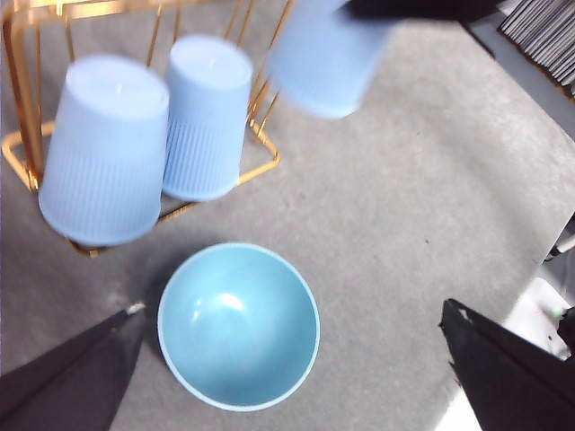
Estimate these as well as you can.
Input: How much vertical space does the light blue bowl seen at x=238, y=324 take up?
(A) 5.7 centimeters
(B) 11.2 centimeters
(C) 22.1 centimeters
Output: (A) 5.7 centimeters
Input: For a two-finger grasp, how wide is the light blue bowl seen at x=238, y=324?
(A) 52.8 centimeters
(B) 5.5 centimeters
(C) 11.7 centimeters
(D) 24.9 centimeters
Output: (C) 11.7 centimeters
